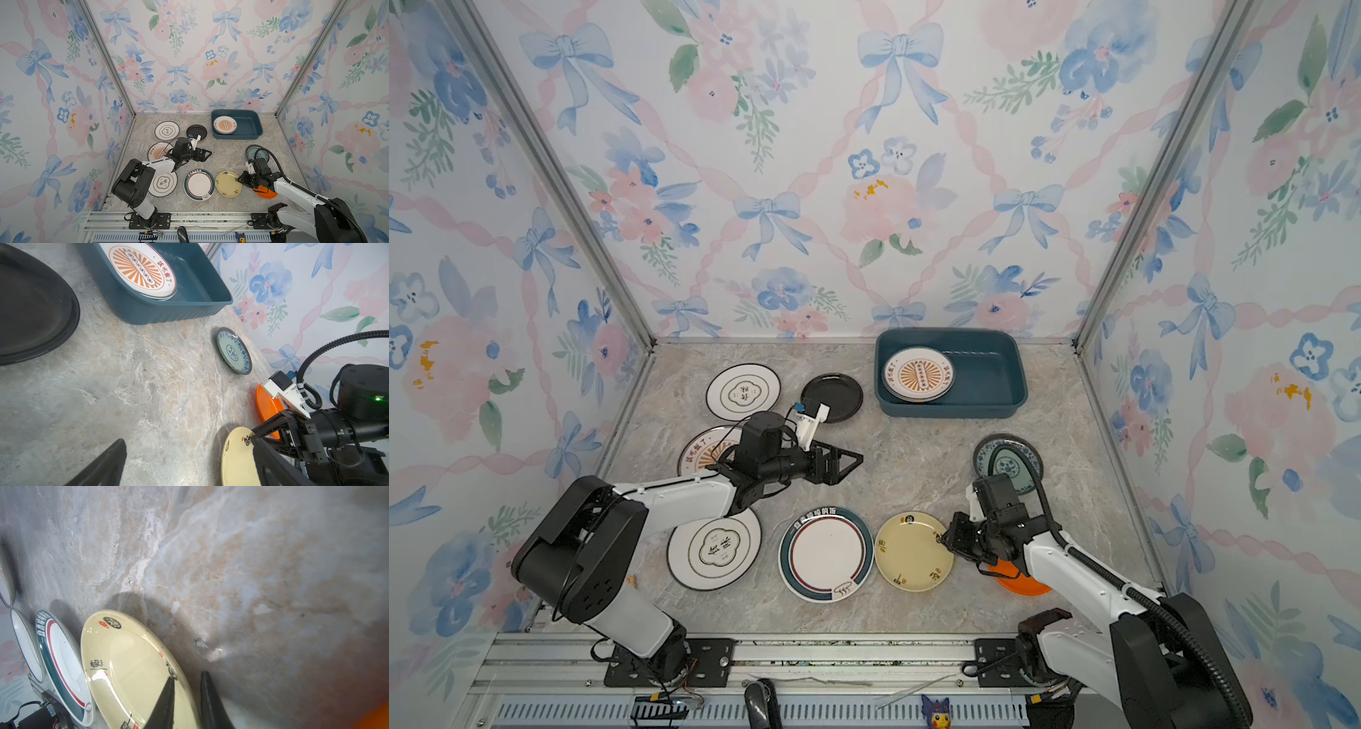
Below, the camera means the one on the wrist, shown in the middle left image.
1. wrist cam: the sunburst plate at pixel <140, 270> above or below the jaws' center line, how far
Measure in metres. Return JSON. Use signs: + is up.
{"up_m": 0.128}
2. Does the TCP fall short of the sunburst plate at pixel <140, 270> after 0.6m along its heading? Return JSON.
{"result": false}
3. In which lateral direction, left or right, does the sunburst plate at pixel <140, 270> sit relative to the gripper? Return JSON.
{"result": "left"}
